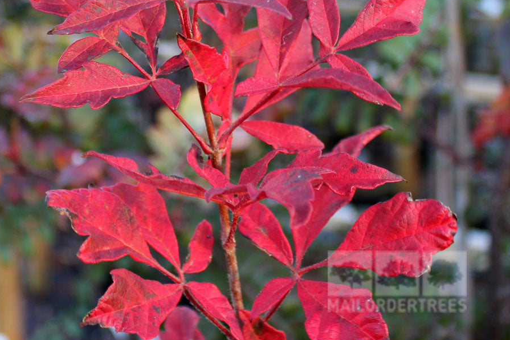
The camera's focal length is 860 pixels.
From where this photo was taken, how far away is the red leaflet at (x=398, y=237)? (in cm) Around 38 cm.
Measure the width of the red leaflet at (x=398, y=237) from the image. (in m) Around 0.03 m.
